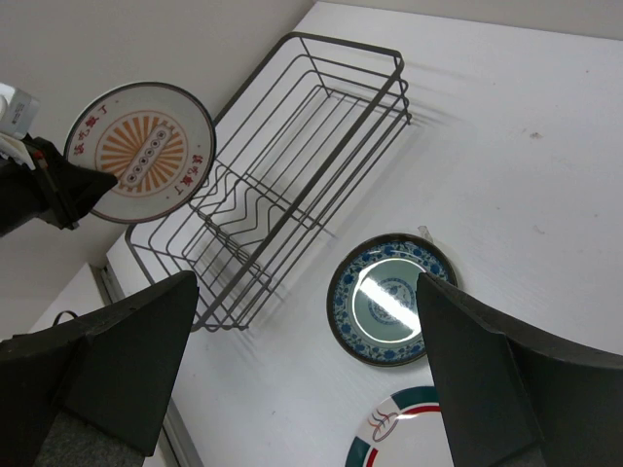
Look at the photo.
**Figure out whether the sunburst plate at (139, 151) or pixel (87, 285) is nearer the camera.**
sunburst plate at (139, 151)

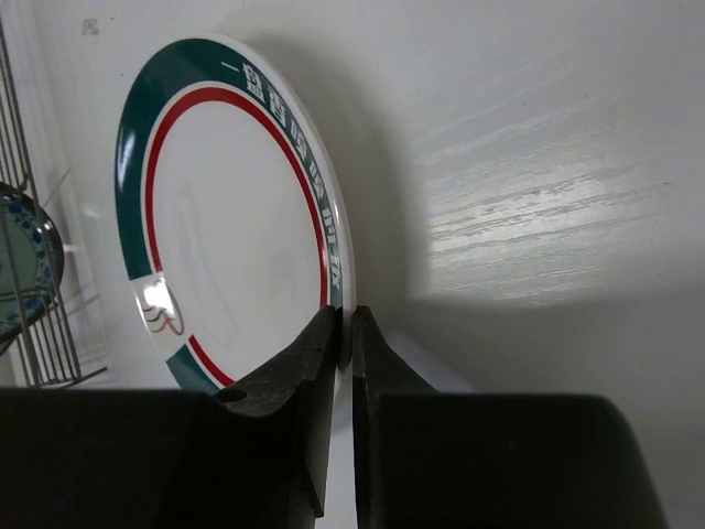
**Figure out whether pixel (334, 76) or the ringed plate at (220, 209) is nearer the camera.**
pixel (334, 76)

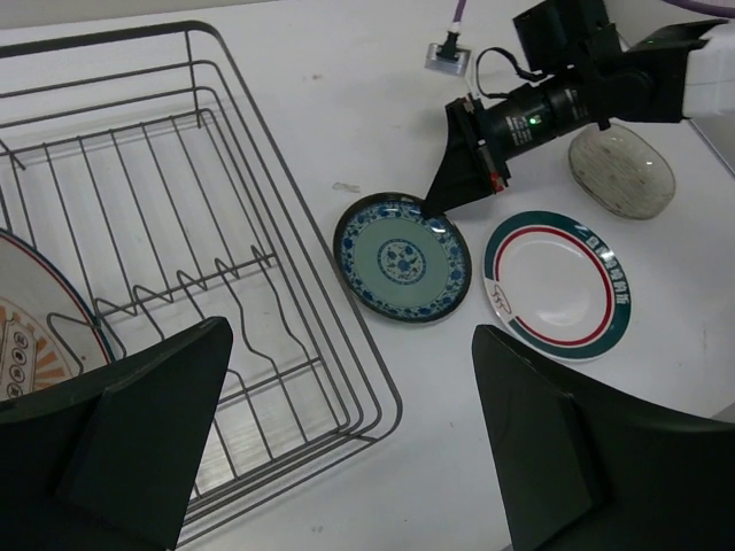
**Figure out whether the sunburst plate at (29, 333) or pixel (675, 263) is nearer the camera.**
sunburst plate at (29, 333)

